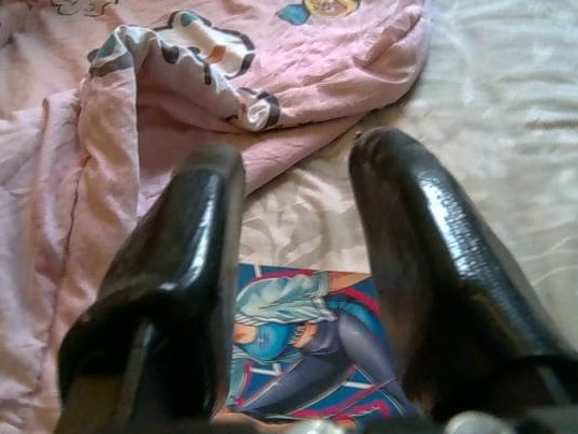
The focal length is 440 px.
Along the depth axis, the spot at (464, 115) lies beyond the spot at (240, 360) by one hundred fifty-one millimetres.
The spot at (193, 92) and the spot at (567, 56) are four hundred ten millimetres apart.
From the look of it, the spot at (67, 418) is sixty-two millimetres from the camera.
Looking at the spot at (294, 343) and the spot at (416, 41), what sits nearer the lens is the spot at (294, 343).
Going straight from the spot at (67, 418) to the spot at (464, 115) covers four hundred twenty-seven millimetres.
